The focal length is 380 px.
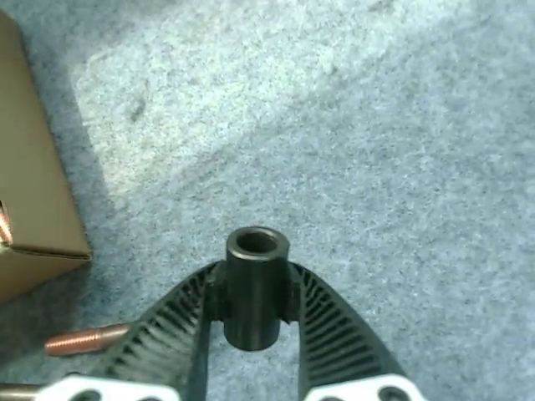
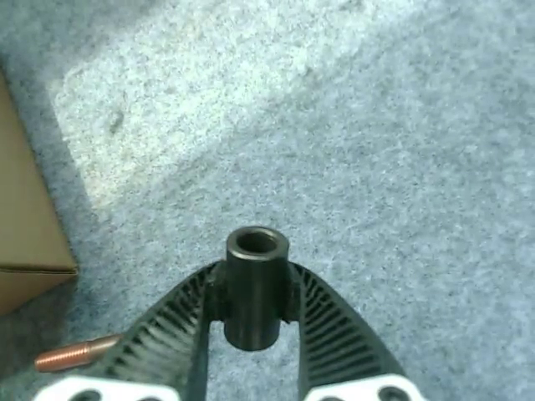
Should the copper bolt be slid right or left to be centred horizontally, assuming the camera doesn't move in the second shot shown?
right
